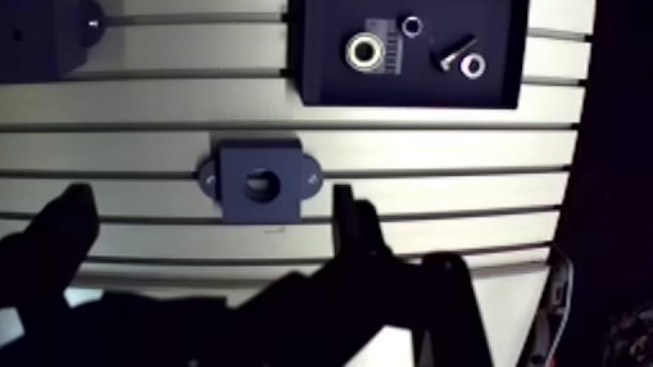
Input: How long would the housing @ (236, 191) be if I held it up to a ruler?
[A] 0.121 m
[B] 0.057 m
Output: A
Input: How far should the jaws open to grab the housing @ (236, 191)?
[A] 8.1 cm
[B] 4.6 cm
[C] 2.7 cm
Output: A
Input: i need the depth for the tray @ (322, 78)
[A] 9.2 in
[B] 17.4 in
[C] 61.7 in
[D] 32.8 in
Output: B
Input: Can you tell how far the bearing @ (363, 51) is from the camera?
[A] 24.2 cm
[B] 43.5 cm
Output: B
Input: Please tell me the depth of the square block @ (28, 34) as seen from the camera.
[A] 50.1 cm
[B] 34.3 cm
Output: B
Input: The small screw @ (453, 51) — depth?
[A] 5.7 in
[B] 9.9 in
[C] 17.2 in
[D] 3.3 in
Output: C
